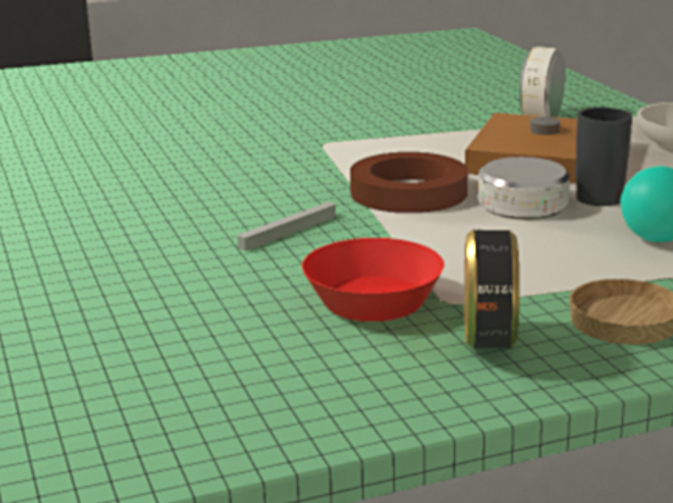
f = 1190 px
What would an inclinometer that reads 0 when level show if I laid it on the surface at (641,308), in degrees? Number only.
0

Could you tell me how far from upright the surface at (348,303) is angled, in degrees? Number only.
28

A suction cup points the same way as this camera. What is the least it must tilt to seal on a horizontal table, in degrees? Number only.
68

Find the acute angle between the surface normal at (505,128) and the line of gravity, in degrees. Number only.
0

